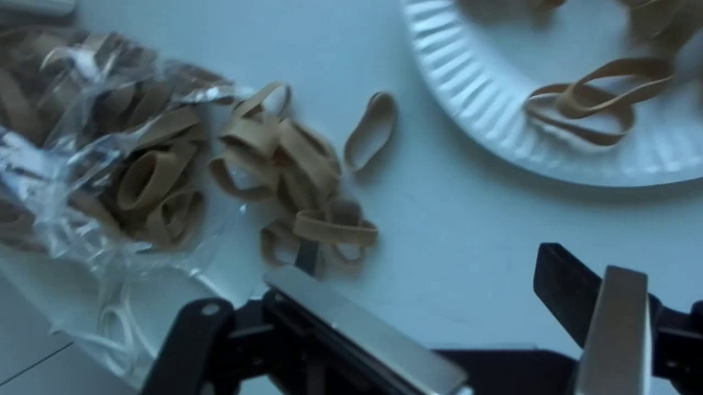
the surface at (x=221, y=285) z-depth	13in
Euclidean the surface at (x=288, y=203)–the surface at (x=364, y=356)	8in
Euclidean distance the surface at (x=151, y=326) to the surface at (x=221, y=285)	4in
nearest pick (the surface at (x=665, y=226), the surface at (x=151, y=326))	The surface at (x=665, y=226)
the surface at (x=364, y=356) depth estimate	3in
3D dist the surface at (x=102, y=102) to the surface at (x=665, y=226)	13in
